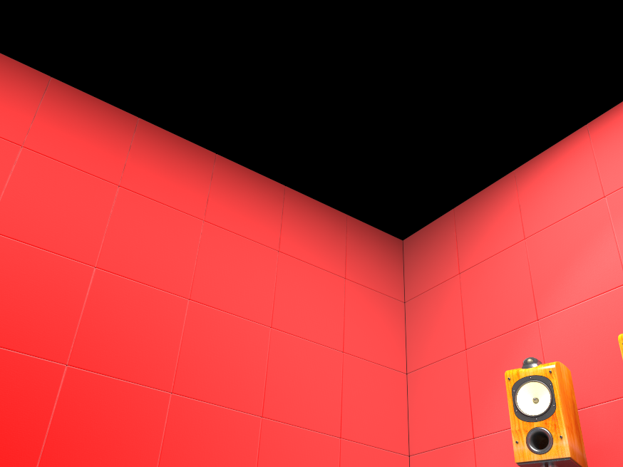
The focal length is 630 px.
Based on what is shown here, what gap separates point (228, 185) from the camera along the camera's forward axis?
378cm

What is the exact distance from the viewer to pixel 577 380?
2938 mm

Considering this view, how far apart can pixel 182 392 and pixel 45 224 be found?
3.39 ft

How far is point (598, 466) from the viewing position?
2.70 metres

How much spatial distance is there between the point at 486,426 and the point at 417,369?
67cm

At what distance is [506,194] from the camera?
379 cm

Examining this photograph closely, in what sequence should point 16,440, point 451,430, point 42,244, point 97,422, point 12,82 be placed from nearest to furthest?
point 16,440 < point 97,422 < point 42,244 < point 12,82 < point 451,430

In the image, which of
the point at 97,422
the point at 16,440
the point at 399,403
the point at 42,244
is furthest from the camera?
the point at 399,403

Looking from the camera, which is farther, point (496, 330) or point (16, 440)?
point (496, 330)

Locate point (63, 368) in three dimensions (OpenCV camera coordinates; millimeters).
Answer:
(-1084, 591, 2762)

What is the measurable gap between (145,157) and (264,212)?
78cm

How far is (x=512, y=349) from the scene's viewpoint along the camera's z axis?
10.9 feet

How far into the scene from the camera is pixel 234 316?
3.40m

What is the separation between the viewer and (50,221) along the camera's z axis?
3029 millimetres

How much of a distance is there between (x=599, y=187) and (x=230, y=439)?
2239mm

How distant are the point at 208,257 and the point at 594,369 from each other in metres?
2.00

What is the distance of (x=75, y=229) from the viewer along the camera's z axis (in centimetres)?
309

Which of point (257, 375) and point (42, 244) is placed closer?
point (42, 244)

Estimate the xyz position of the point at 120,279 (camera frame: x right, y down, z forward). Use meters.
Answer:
(-0.94, 0.23, 3.11)

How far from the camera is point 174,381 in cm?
304

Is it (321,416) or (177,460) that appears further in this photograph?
(321,416)

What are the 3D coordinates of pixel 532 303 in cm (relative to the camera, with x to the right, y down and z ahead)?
(116, 37, 332)

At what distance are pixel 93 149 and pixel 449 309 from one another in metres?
2.25
